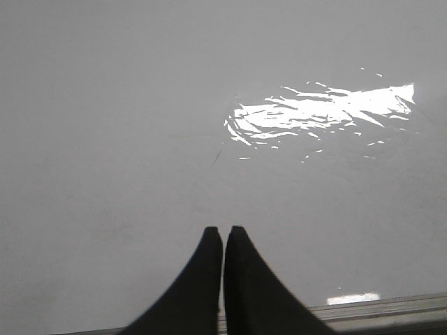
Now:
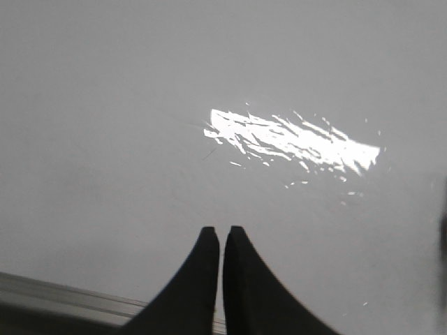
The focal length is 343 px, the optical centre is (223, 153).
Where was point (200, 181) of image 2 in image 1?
[215, 186]
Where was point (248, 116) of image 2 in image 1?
[242, 108]
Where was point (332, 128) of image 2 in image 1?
[330, 88]
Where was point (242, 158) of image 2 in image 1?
[249, 151]
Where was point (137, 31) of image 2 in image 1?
[115, 71]
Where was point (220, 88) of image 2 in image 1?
[207, 93]
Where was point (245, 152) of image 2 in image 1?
[250, 143]
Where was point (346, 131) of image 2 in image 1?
[344, 86]
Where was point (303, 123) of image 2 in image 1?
[298, 95]
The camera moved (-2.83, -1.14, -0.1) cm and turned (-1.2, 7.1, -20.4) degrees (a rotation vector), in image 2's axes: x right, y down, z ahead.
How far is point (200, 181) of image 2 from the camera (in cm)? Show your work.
Match in image 1: (215, 186)
Lens distortion: small
Corrected for the turn = (215, 186) rotated by (1.2, -7.1, 20.4) degrees = (163, 167)
Shift in x = 163 − 200 = -37 px
Pixels from centre = 163 − 223 = -60 px
Depth = (focal length × move right − pixels from centre × move ahead) / shift = (343 × (-2.83) − (-60) × (-0.1)) / (-37) = (-970.69 − 6) / (-37) = -976.69 / (-37) = 26.4 cm
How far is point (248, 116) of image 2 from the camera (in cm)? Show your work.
Match in image 1: (242, 108)
Lens distortion: small
Corrected for the turn = (242, 108) rotated by (1.2, -7.1, 20.4) degrees = (216, 103)
Shift in x = 216 − 248 = -32 px
Pixels from centre = 216 − 223 = -7 px
Depth = (focal length × move right − pixels from centre × move ahead) / shift = (343 × (-2.83) − (-7) × (-0.1)) / (-32) = (-970.69 − 0.7) / (-32) = -971.39 / (-32) = 30.4 cm
